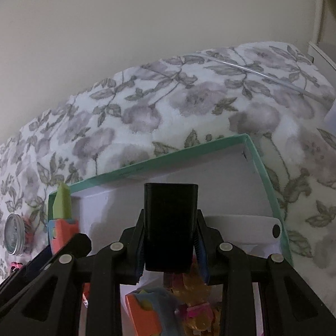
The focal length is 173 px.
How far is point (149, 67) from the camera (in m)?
0.265
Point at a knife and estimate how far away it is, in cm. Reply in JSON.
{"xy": [63, 218], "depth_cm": 12.5}
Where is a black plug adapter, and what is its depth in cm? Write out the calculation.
Pixel: (169, 225)
Edge pixels: (144, 227), (196, 229)
Size in pixels = sqrt((196 - 144)**2 + (229 - 227)**2) = 52 px
Real size ~ 2.8 cm
Distance = focal length * real size / size in pixels = 173 * 2.8 / 52 = 9.3 cm
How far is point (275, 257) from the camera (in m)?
0.063
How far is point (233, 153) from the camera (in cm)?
16.3
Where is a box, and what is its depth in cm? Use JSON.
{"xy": [155, 165], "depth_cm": 16.2}
